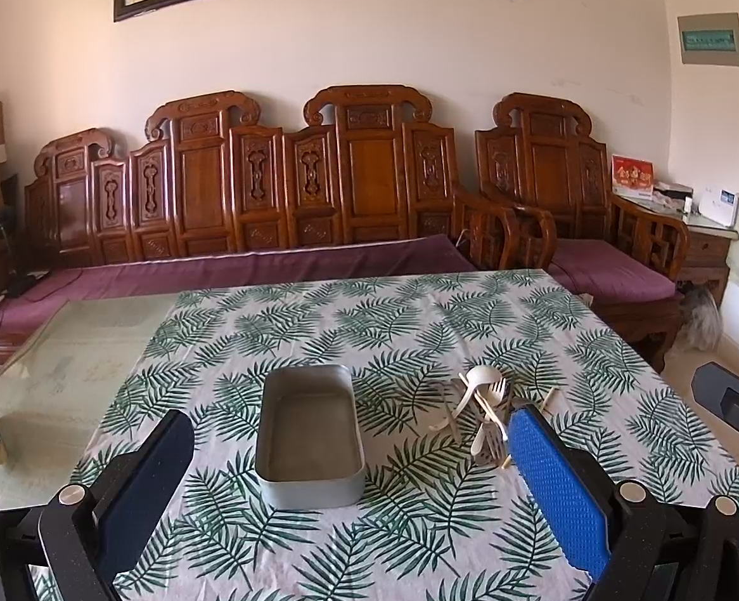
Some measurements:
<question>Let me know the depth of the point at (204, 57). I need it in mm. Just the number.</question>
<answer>1319</answer>
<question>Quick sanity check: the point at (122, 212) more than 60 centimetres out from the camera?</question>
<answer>Yes.</answer>
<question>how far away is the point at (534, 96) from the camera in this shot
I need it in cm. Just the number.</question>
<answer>147.3</answer>
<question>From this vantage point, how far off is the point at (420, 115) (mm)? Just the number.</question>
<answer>1471</answer>
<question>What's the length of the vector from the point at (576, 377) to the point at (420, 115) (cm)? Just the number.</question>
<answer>125.7</answer>
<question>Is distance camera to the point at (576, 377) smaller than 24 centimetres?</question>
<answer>No.</answer>
